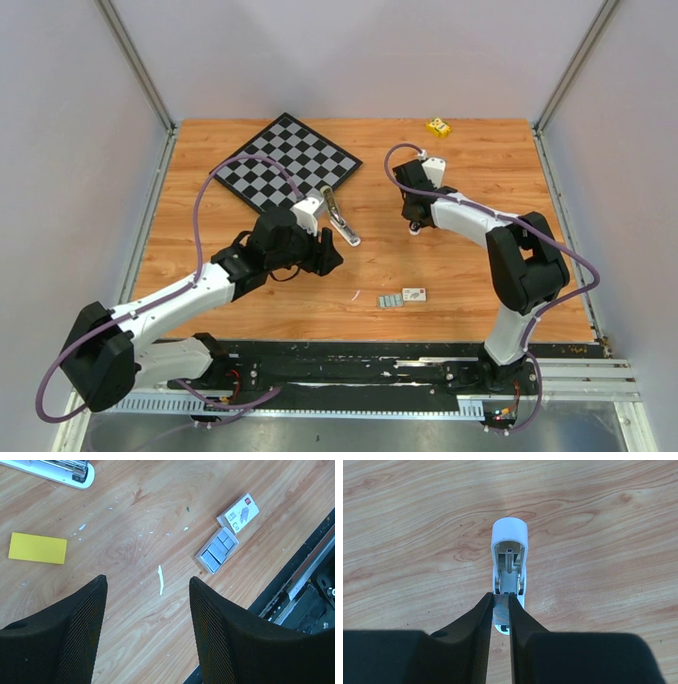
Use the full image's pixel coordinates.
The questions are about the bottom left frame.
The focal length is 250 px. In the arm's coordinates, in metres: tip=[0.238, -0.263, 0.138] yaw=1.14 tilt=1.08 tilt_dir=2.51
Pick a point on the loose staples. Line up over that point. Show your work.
Loose staples: at (216, 550)
Spot straight below the gripper: (106, 584)
Error right in the picture ≈ 0.134 m
Error up in the picture ≈ 0.046 m
Picture right, in the arm's axes = (cos(yaw), sin(yaw)) = (cos(1.14), sin(1.14)) = (0.418, 0.909)
Picture up, in the arm's axes = (-sin(yaw), cos(yaw)) = (-0.909, 0.418)
Move = error right × picture right + error up × picture up = 0.134 × (0.418, 0.909) + 0.046 × (-0.909, 0.418) = (0.014, 0.141) m
Target = tip + move = (0.238, -0.263) + (0.014, 0.141) = (0.252, -0.122) m
Distance to move = √(0.014² + 0.141²) = 0.142 m
Lined up before the move (within 0.02 m)? 0.142 ≥ 0.02, so no
